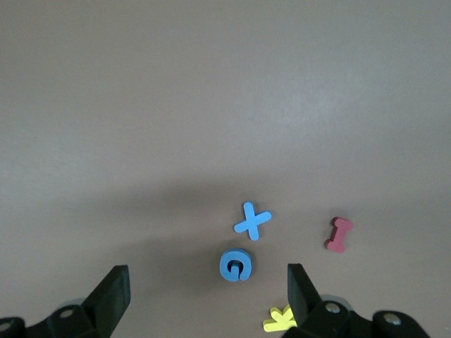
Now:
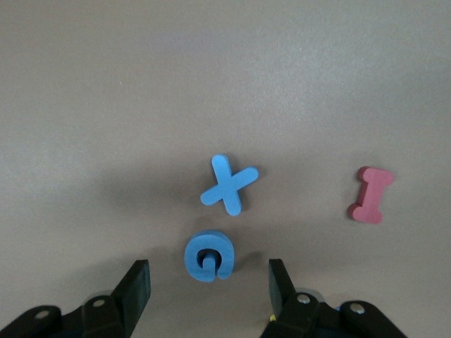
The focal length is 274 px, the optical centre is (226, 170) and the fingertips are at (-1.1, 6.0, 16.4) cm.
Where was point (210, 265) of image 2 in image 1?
[236, 270]
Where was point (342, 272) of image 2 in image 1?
[318, 282]
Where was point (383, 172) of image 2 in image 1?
[347, 222]
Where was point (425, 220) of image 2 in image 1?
[371, 253]
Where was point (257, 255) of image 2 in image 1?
[265, 267]
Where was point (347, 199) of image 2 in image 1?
[325, 236]
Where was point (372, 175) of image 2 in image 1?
[340, 223]
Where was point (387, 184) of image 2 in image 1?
[349, 229]
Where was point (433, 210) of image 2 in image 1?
[376, 247]
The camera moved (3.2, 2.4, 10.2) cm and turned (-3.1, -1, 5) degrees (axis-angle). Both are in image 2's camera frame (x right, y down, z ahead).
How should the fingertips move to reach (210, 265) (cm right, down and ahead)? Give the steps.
Same point in image 1: (236, 270)
Lens distortion: small
Corrected for the turn = (236, 270) rotated by (3.1, 1, -5) degrees = (248, 252)
Shift in x = 248 - 210 = 38 px
Pixels from centre = 248 - 226 = 22 px
Depth = (focal length * move right - pixels from centre * move ahead) / shift = (274 * 3.2 - 22 * 10.2) / 38 = (876.8 - 224.4) / 38 = 652.4 / 38 = 17.2 cm
Right of the camera = (x - centre x) * depth / focal length = (210 - 226) * 17.2 / 274 = -1.0 cm
Down from the camera = (y - centre y) * depth / focal length = (265 - 170) * 17.2 / 274 = 6.0 cm
Offset = (right, down, depth) - fingertips = (-1.0, 6.0, 17.2) - (-1.1, 6.0, 16.4) = (0.1, 0.0, 0.8) cm
Between the fingers? maybe
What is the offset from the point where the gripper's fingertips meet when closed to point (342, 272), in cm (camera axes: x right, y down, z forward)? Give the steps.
Same point in image 1: (318, 282)
Lens distortion: small, but the shift is too small to rely on once the turn is undone
Estimated depth ~ 17.1 cm
Right of the camera = (x - centre x) * depth / focal length = (342 - 226) * 17.1 / 274 = 7.2 cm
Down from the camera = (y - centre y) * depth / focal length = (272 - 170) * 17.1 / 274 = 6.4 cm
Offset = (right, down, depth) - fingertips = (7.2, 6.4, 17.1) - (-1.1, 6.0, 16.4) = (8.3, 0.4, 0.7) cm
Between the fingers? no
